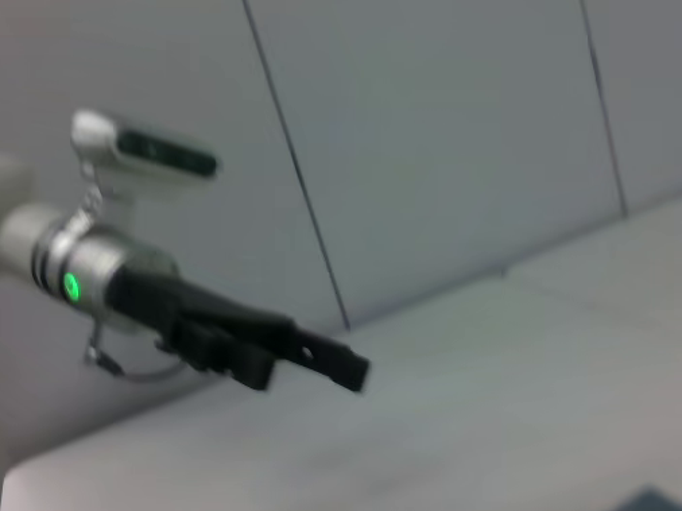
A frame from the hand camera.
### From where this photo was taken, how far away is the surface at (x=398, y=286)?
96.7 centimeters

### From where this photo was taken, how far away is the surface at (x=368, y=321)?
96.2 centimeters

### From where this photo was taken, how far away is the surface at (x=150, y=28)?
80.8 centimeters

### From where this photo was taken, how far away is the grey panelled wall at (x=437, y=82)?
91.7 centimeters

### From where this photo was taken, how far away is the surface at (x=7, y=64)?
77.3 centimeters

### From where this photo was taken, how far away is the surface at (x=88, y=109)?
80.6 centimeters

